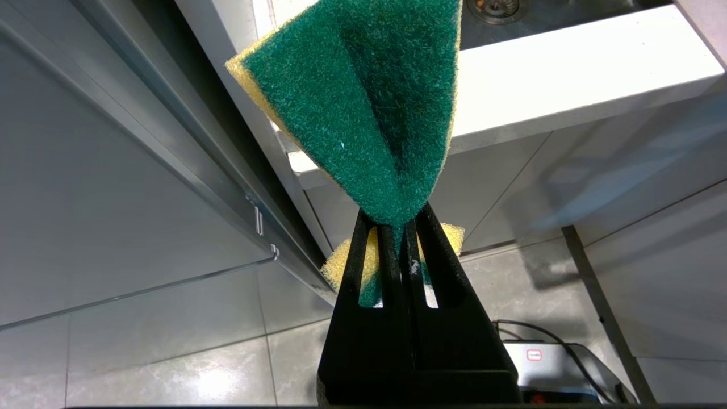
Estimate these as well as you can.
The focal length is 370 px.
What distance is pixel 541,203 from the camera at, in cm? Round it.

About 75 centimetres from the camera.

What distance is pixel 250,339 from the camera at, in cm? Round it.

About 108 centimetres from the camera.

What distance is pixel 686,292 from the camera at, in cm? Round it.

About 75 centimetres from the camera.

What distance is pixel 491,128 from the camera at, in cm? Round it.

About 37 centimetres from the camera.

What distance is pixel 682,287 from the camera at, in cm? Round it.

About 75 centimetres from the camera.

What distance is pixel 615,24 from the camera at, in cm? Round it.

About 40 centimetres from the camera.

